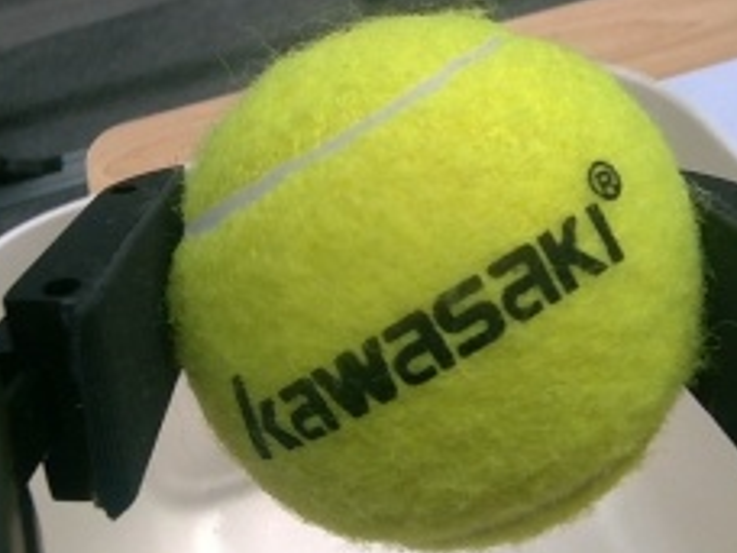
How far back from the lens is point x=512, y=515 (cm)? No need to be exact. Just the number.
7

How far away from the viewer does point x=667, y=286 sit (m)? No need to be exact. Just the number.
0.06

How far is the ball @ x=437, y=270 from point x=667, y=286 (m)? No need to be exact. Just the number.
0.02

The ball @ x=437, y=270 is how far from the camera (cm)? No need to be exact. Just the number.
6

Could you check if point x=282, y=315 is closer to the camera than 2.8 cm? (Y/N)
N.

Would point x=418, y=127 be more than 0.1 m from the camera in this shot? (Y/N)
N.

